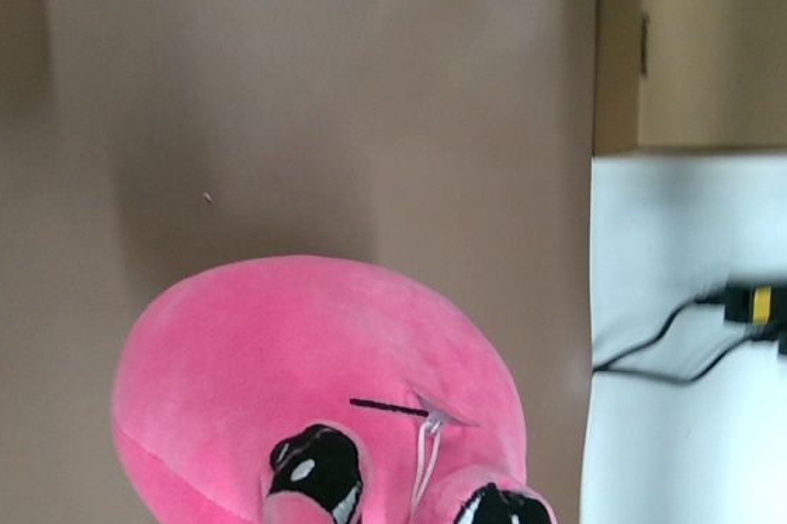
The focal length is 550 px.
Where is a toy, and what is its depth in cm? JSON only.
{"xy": [301, 395], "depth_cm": 19.6}
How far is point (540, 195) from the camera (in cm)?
49.6
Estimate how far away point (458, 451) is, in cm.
18.3
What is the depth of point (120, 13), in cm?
39.9
